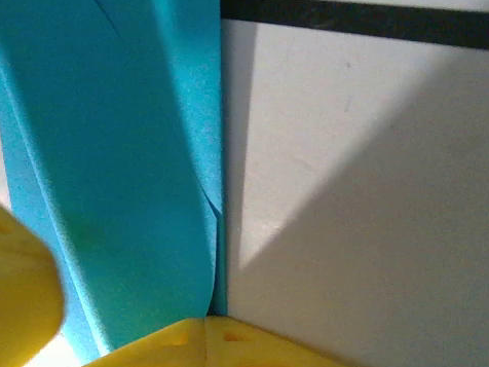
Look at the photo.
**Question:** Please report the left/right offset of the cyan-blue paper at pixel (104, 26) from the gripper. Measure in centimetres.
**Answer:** left by 2.1 centimetres

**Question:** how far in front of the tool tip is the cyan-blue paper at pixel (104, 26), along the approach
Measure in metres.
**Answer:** 0.021 metres

